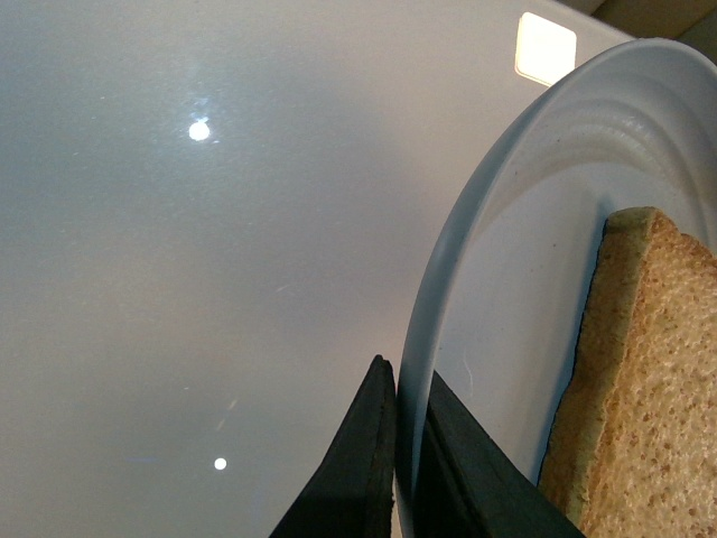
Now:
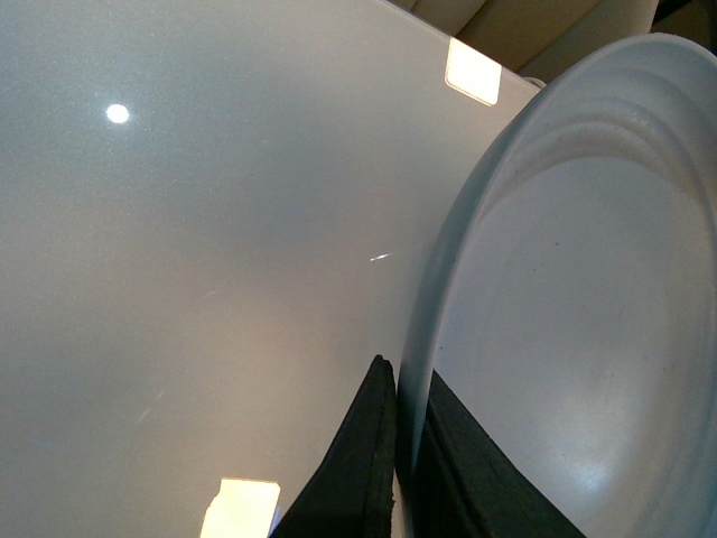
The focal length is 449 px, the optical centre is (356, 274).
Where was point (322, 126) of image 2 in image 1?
[486, 135]
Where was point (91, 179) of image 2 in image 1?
[277, 209]
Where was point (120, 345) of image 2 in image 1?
[316, 379]
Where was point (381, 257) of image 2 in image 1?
hidden
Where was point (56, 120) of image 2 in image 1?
[242, 151]
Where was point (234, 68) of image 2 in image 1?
[398, 82]
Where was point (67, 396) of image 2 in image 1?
[273, 433]
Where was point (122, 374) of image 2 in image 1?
[321, 409]
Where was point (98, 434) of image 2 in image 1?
[303, 471]
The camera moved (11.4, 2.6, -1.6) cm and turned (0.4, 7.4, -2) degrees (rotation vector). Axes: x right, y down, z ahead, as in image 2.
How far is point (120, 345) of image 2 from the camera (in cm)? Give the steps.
In image 1: (316, 379)
Lens distortion: small
Without the rotation = (316, 379) rotated by (-0.4, -7.4, 2) degrees = (253, 382)
Shift in x = 253 - 120 = 133 px
Pixels from centre = 253 - 356 = -103 px
Depth = (focal length * move right - pixels from centre * move ahead) / shift = (449 * 11.4 - (-103) * (-1.6)) / 133 = (5118.6 - 164.8) / 133 = 4953.8 / 133 = 37.2 cm
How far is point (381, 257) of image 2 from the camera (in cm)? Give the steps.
In image 1: hidden, so can't triangulate
Depth by eye: about 48.2 cm
